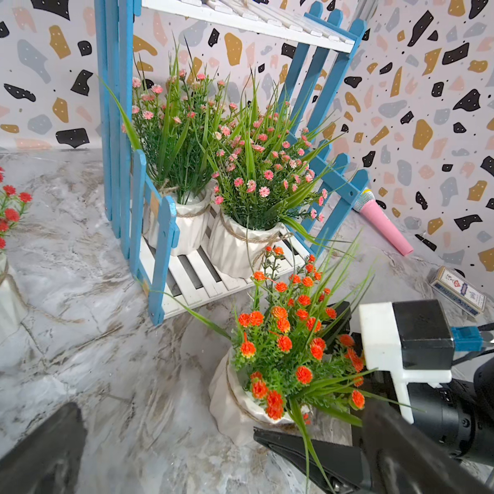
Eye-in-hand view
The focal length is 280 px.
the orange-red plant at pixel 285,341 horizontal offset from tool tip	Right by 4.3 cm
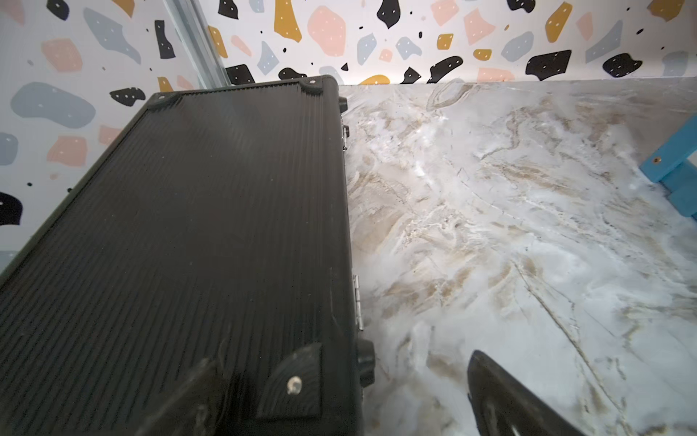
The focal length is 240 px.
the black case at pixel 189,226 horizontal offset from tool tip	Left by 9.5 cm
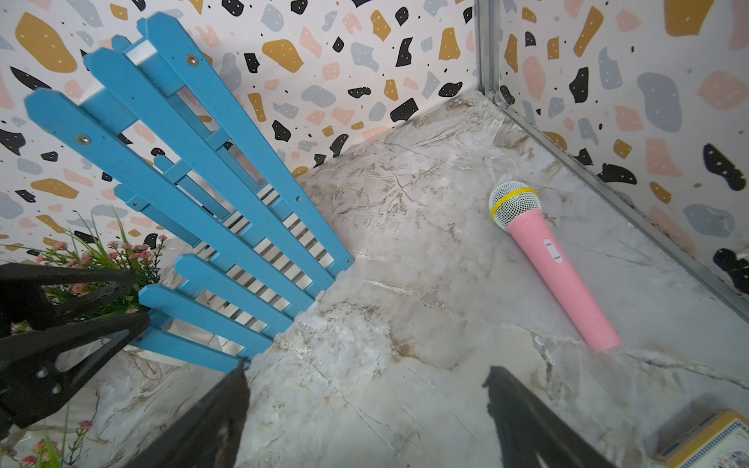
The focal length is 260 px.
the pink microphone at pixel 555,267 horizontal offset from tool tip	Right by 17.8 cm
